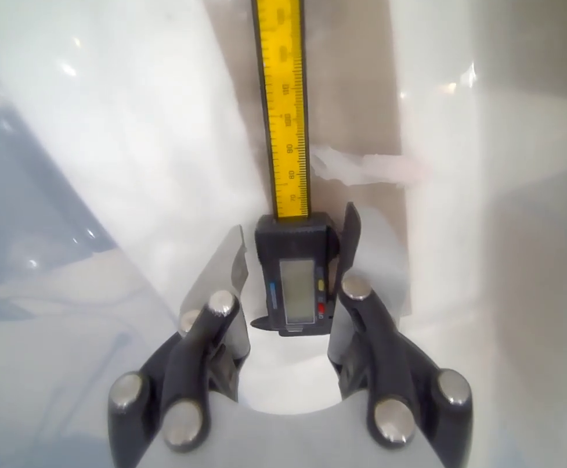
Looking through the camera, the digital caliper at (282, 129) is about 0.10 metres away.
Looking through the camera, point (229, 114) is about 0.11 metres away.
Looking through the camera, point (507, 135) is about 0.11 metres away.
Looking through the camera, point (44, 10) is about 0.09 metres away.
Looking through the camera, point (199, 302) is about 0.09 metres away.
Looking through the camera, point (380, 63) is about 0.10 metres away.
